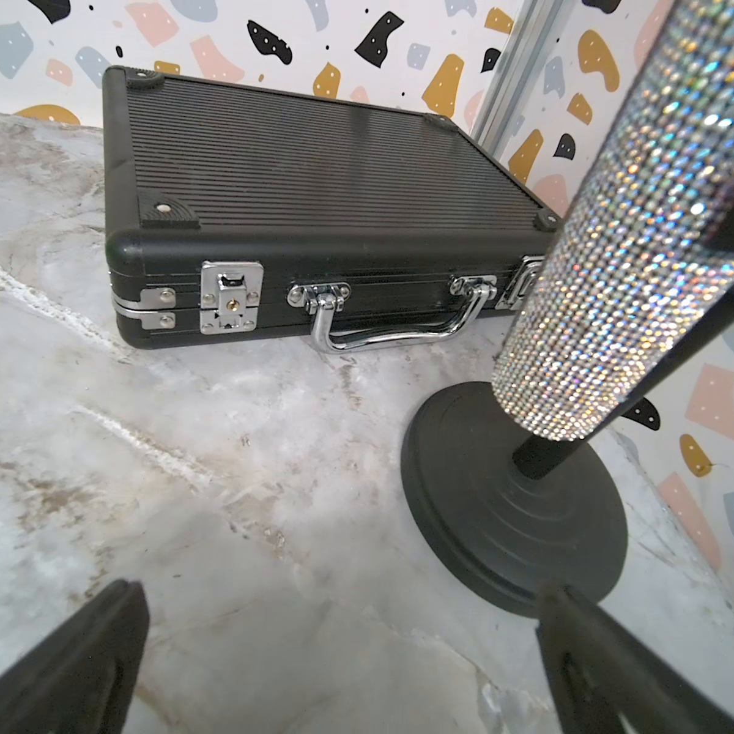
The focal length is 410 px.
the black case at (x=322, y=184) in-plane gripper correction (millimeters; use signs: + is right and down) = [-14, -68]
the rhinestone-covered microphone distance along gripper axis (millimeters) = 34
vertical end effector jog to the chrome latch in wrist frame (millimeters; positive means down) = -27
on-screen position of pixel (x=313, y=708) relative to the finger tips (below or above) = below
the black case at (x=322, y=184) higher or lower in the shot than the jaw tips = higher
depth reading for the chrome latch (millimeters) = 195
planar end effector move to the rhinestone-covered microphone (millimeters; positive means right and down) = [64, -66]
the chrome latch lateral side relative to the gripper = left
